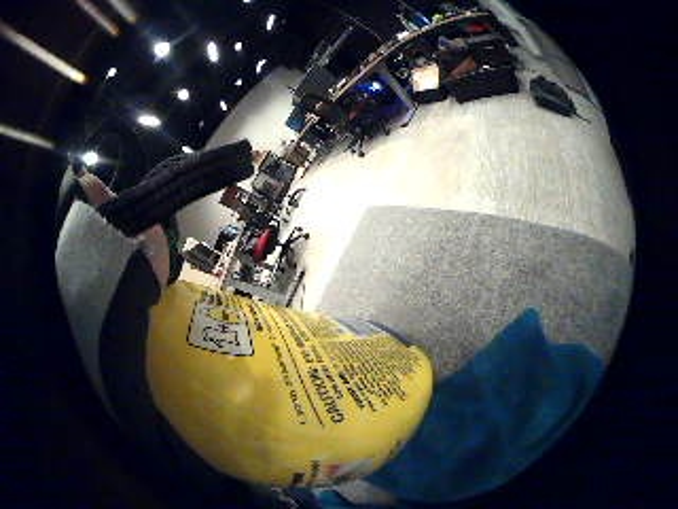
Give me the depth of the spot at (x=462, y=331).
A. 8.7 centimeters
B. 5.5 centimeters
A
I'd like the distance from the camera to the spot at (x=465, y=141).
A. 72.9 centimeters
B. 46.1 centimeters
A
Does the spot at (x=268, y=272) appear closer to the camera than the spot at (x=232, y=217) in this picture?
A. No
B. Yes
B
